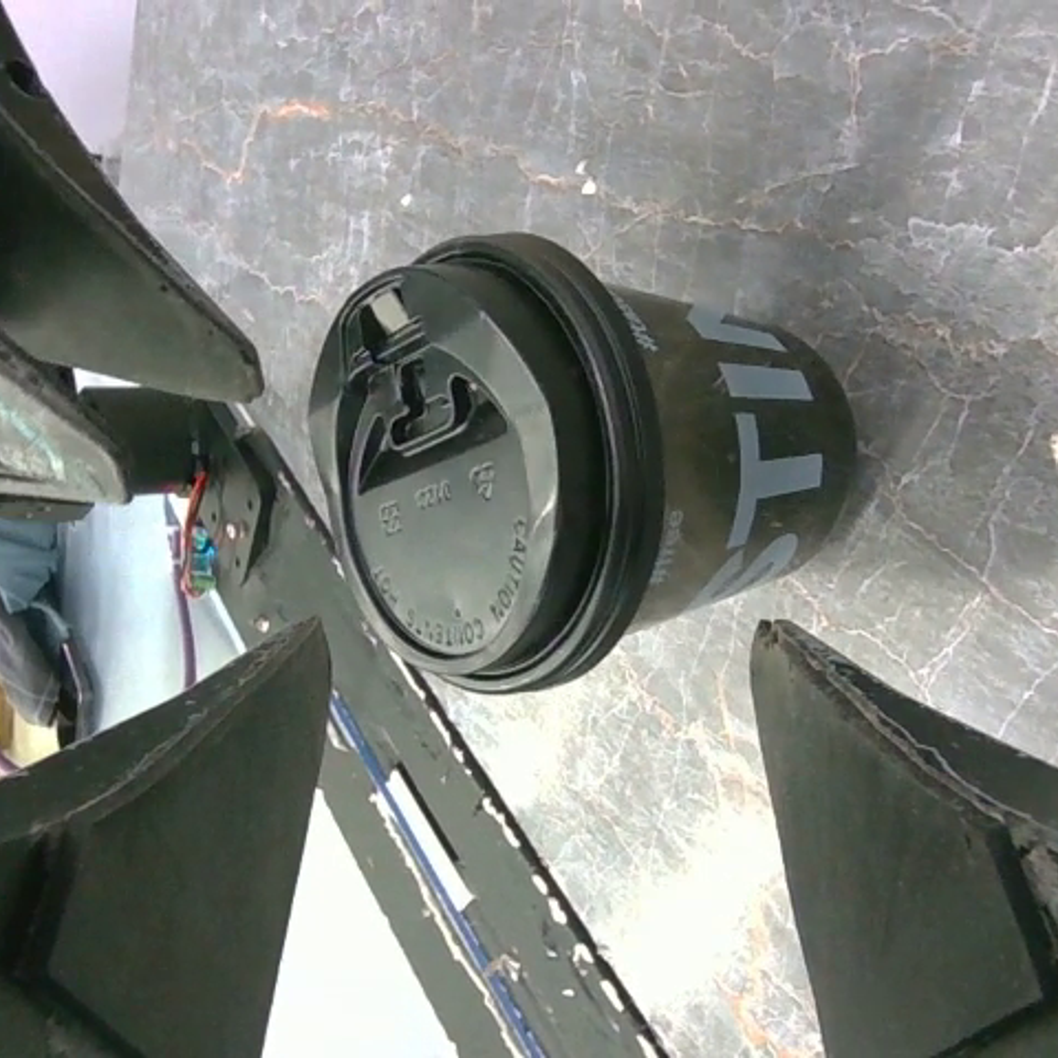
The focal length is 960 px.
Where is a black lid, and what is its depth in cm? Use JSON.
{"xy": [459, 439], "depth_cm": 17.3}
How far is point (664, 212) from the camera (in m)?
0.272
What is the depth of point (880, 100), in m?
0.217
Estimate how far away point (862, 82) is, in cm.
22.0
